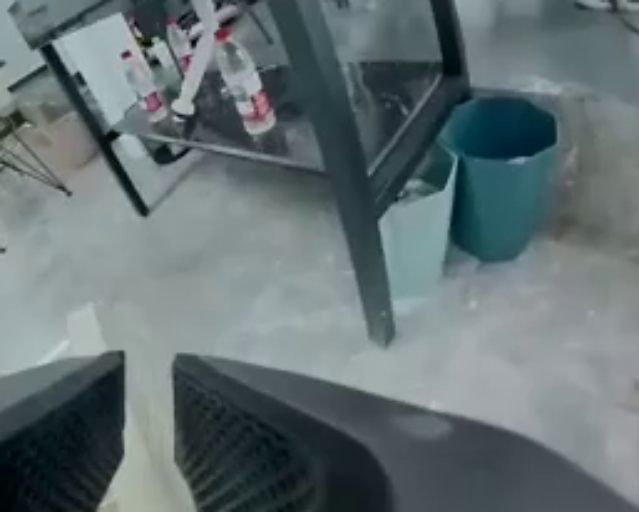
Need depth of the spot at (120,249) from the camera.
About 1186 mm.

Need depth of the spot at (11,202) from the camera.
About 1668 mm.

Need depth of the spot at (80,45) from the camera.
About 1211 mm.

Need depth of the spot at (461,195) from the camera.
About 778 mm.

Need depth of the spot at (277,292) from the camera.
About 959 mm.

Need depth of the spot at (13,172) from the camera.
About 2018 mm.

